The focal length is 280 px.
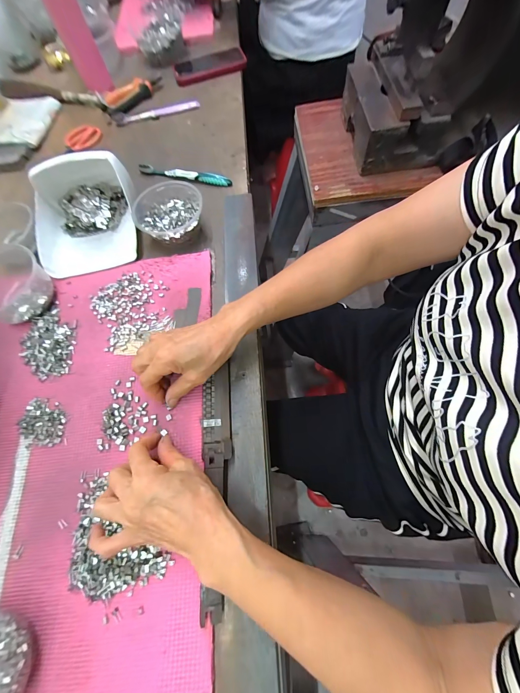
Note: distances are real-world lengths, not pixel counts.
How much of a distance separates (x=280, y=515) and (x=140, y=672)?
71.4 centimetres

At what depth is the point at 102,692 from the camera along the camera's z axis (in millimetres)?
248

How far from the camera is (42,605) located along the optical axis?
278 millimetres

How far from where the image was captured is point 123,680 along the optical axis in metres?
0.250

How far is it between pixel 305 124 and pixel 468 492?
0.717 m

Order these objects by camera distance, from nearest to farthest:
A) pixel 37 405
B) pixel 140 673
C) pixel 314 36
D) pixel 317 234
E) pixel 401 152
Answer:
pixel 140 673, pixel 37 405, pixel 401 152, pixel 317 234, pixel 314 36

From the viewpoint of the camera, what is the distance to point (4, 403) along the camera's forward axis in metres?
0.360

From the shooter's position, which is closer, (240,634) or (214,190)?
(240,634)

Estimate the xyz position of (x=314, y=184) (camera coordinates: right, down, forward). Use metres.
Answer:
(0.104, -0.309, 0.524)

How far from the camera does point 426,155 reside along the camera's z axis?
1.618 ft

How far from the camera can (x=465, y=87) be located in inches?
17.25

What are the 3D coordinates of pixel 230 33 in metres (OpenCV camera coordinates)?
(-0.074, -0.791, 0.694)

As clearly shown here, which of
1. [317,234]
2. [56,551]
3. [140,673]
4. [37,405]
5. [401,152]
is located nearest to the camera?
[140,673]

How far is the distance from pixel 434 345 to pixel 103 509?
1.149 ft

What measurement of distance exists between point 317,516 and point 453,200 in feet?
3.101

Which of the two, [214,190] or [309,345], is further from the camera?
[309,345]

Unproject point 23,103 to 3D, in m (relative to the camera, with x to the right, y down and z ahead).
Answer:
(-0.516, -0.531, 0.601)

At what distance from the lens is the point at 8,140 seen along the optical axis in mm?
559

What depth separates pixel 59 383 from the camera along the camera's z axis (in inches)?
14.33

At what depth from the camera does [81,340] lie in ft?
1.267

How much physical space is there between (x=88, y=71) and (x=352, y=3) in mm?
766

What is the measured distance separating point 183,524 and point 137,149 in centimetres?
68.7

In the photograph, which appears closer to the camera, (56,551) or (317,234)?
(56,551)
